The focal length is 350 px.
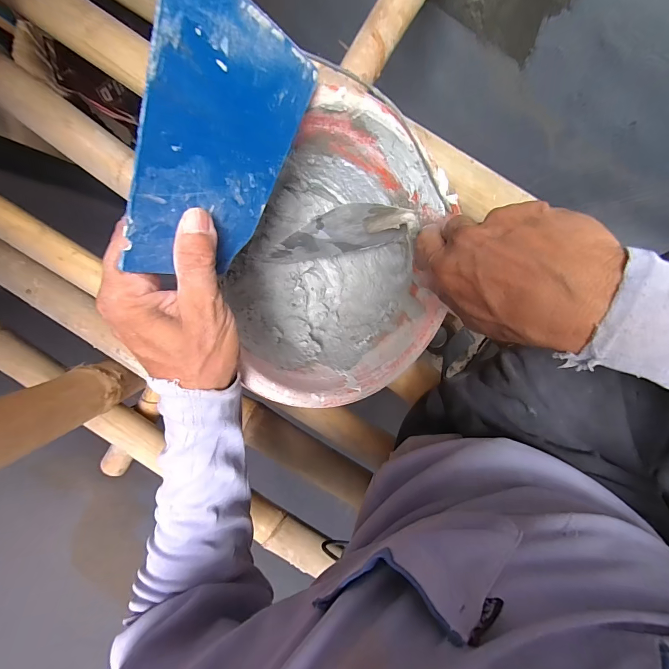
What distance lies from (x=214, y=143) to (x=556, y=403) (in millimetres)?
360

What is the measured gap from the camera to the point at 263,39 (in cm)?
19.2

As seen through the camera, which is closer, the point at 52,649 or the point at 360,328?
the point at 360,328

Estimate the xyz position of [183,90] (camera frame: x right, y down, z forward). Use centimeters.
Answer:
(-7.3, -11.8, 17.0)

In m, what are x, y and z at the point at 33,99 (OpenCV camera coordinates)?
(-0.374, -0.291, 0.436)

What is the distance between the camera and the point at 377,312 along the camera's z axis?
0.388 metres

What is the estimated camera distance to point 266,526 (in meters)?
0.508

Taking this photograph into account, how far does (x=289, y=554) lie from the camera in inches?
19.94

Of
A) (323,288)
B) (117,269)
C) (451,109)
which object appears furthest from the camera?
(451,109)

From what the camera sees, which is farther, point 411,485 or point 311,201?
point 311,201

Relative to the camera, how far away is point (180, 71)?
16.5cm

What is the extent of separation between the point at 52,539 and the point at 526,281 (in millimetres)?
650

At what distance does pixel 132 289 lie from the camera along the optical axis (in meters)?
0.192

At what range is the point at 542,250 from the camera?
7.47 inches

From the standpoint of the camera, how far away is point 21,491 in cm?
44.4

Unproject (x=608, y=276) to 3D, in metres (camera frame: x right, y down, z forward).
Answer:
(0.133, -0.028, 0.170)

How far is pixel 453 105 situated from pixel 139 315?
827 mm

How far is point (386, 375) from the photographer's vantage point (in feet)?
1.069

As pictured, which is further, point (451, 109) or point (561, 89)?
point (451, 109)

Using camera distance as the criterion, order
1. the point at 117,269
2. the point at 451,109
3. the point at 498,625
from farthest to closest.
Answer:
the point at 451,109 → the point at 117,269 → the point at 498,625

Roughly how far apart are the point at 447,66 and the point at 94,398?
811mm

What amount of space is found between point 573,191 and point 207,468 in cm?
91.4

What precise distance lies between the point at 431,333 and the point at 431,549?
188 millimetres
